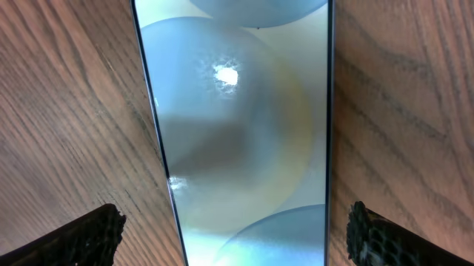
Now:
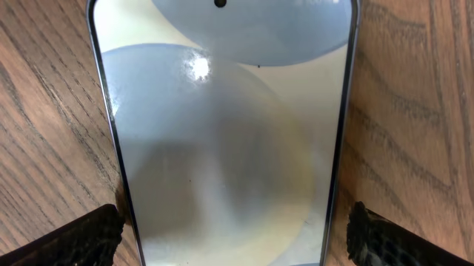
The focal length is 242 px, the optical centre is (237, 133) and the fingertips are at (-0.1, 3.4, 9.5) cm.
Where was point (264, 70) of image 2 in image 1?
[262, 31]
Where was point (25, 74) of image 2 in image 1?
[90, 52]
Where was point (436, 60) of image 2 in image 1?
[417, 17]
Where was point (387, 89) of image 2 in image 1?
[376, 45]
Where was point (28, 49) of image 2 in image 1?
[92, 31]
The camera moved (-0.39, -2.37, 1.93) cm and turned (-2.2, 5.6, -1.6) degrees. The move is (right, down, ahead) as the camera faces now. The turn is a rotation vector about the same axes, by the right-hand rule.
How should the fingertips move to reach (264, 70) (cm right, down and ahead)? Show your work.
In image 1: (262, 31)
Lens distortion: small
Without the rotation = (262, 31) rotated by (2.2, -5.6, 1.6) degrees = (241, 21)
Parallax in y = 21 - 70 = -49 px
Pixels from centre = 21 - 133 = -112 px
Depth = (focal length × move down - pixels from centre × move ahead) / parallax = (242 × (-2.37) - (-112) × 1.93) / (-49) = (-573.54 - (-216.16)) / (-49) = -357.38 / (-49) = 7.3 cm
Right of the camera = (x - centre x) × depth / focal length = (264 - 237) × 7.3 / 242 = 0.8 cm
Down from the camera = (y - centre y) × depth / focal length = (70 - 133) × 7.3 / 242 = -1.9 cm
From the fingertips = (right, down, depth) - fingertips = (0.8, -1.9, 7.3) - (-0.1, 3.4, 9.5) = (0.9, -5.3, -2.2) cm
Between the fingers? no
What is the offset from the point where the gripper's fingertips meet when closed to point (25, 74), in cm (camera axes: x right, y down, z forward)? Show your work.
In image 1: (90, 52)
Lens distortion: small
Without the rotation = (90, 52) rotated by (2.2, -5.6, 1.6) degrees = (56, 31)
Parallax in y = 31 - 74 = -43 px
Pixels from centre = 31 - 133 = -102 px
Depth = (focal length × move down - pixels from centre × move ahead) / parallax = (242 × (-2.37) - (-102) × 1.93) / (-43) = (-573.54 - (-196.86)) / (-43) = -376.68 / (-43) = 8.8 cm
Right of the camera = (x - centre x) × depth / focal length = (25 - 237) × 8.8 / 242 = -7.7 cm
Down from the camera = (y - centre y) × depth / focal length = (74 - 133) × 8.8 / 242 = -2.1 cm
From the fingertips = (right, down, depth) - fingertips = (-7.7, -2.1, 8.8) - (-0.1, 3.4, 9.5) = (-7.6, -5.5, -0.7) cm
Between the fingers? no
